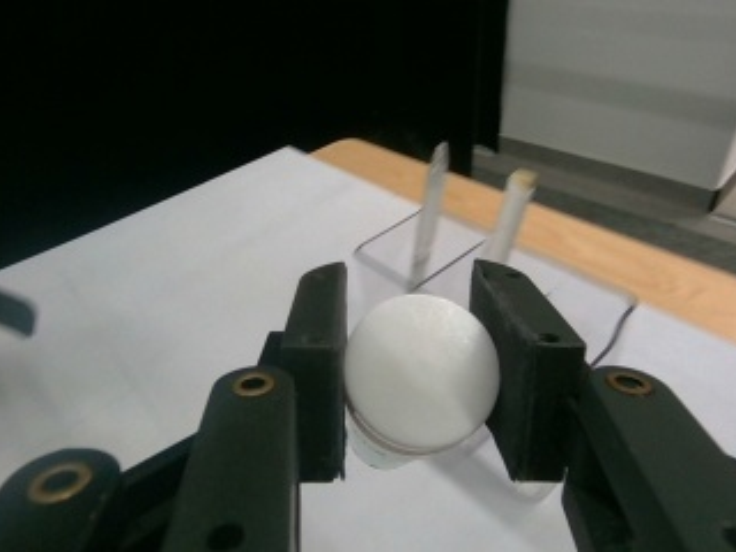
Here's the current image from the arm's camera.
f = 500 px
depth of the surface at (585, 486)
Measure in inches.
2.9 in.
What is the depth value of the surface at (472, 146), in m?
1.409 m.
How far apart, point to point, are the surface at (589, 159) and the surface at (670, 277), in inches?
56.4 in.
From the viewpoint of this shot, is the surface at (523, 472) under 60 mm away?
No.
